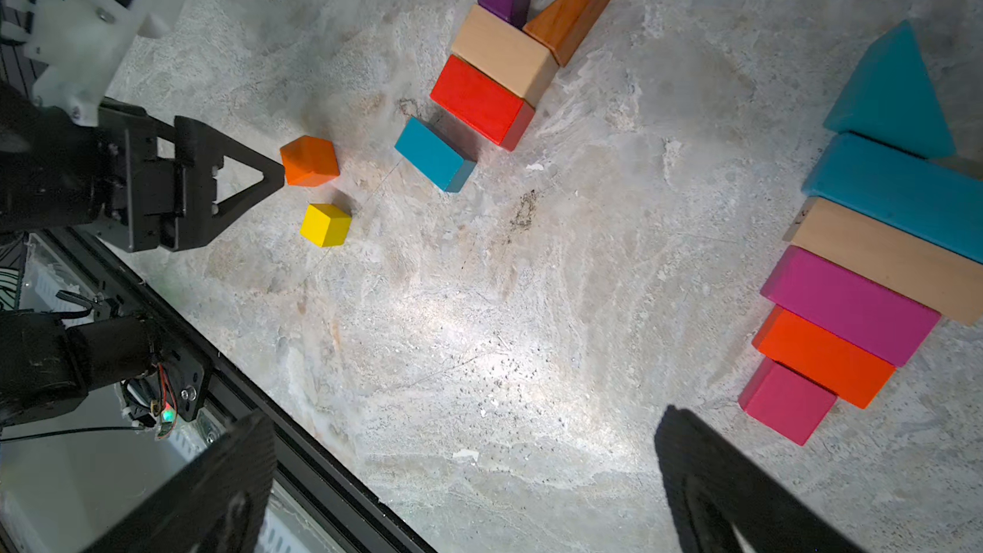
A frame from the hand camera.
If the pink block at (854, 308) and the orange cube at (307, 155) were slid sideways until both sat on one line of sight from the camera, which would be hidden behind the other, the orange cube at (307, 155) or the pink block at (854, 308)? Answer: The orange cube.
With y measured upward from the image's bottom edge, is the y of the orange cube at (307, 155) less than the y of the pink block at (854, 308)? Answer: No.
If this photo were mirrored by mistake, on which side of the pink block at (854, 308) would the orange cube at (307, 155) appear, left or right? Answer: Right.
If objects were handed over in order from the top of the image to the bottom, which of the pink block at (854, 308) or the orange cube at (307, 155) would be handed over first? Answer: The orange cube.
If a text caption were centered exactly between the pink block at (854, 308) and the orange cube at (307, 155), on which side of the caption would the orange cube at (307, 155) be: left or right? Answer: Left.
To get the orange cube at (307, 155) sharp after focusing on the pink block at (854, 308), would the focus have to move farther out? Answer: Yes.
